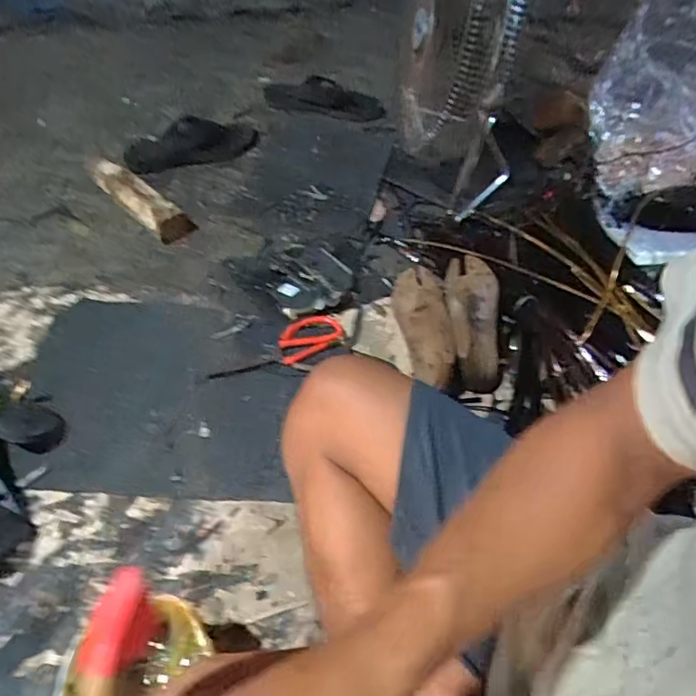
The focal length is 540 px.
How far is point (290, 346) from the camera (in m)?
0.762
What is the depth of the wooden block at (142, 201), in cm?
99.4
